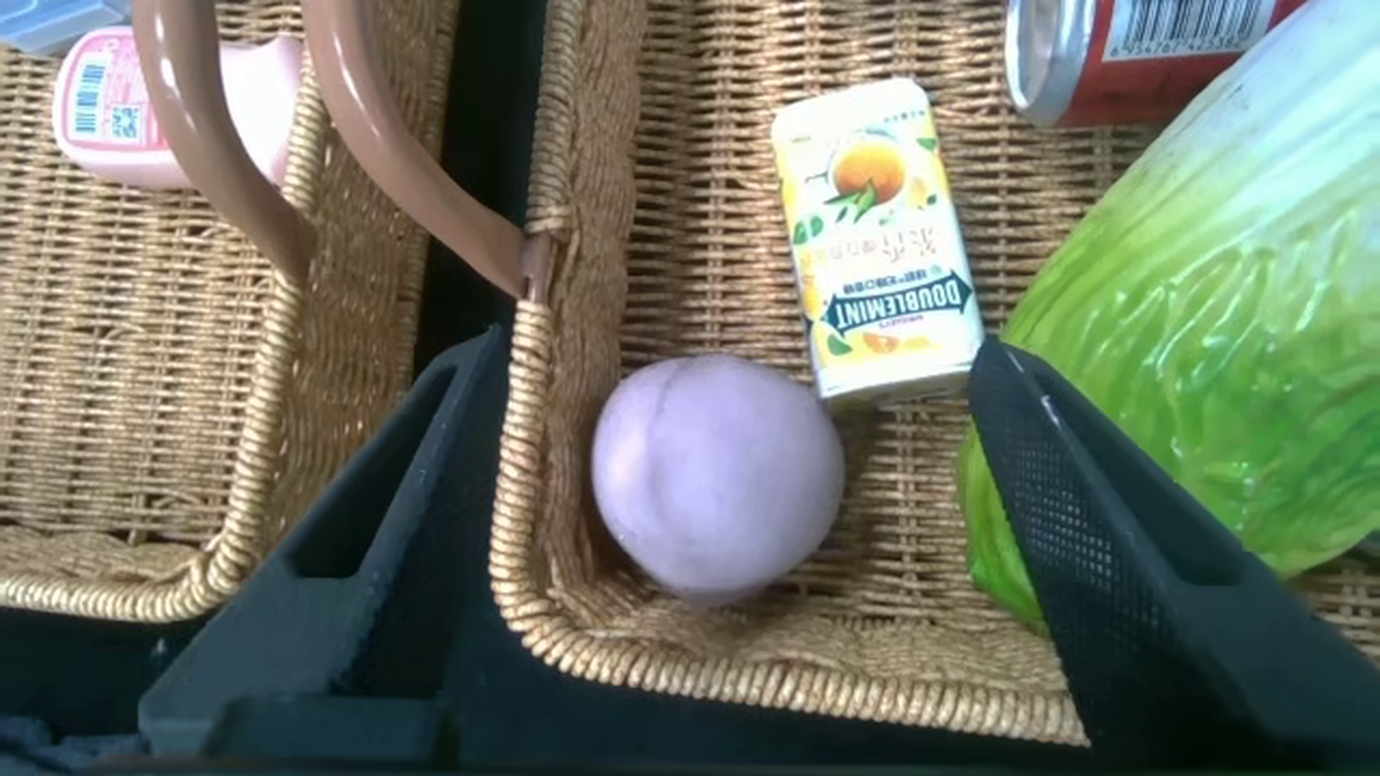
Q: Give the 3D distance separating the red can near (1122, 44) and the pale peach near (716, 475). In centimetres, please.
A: 14.3
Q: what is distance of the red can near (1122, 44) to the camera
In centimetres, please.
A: 16.7
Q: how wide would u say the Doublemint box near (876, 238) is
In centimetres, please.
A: 4.1
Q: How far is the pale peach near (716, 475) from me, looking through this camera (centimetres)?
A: 17.0
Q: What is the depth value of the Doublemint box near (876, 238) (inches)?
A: 6.9
